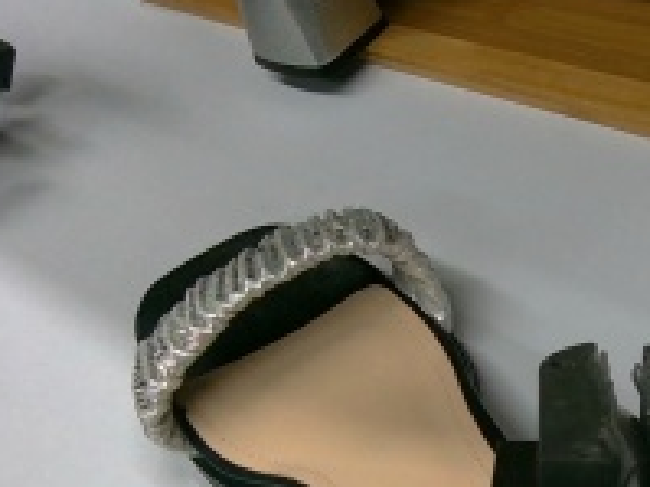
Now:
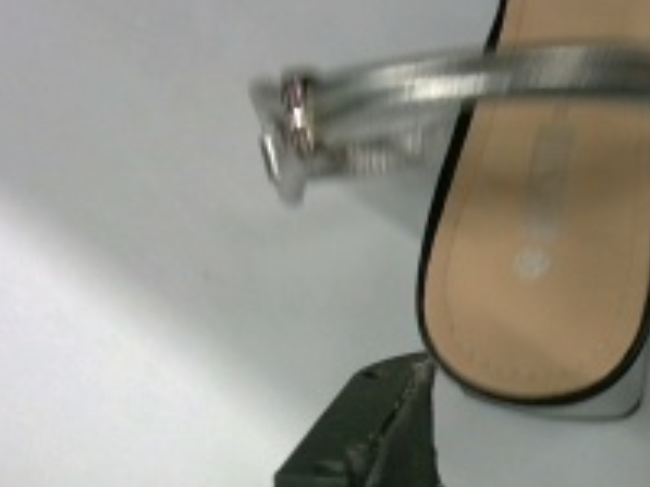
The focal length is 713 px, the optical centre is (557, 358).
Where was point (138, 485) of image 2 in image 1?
out of view
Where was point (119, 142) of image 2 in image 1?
hidden
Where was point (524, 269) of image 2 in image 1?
moved
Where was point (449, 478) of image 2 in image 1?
out of view
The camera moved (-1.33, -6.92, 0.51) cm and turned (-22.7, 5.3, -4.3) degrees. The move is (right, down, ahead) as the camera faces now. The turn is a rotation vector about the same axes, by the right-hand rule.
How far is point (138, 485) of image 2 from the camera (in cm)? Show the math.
Same point in image 1: out of view, so can't triangulate
Depth ≈ 20.1 cm
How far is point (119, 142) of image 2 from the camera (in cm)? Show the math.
Same point in image 1: hidden, so can't triangulate
Depth ≈ 22.3 cm
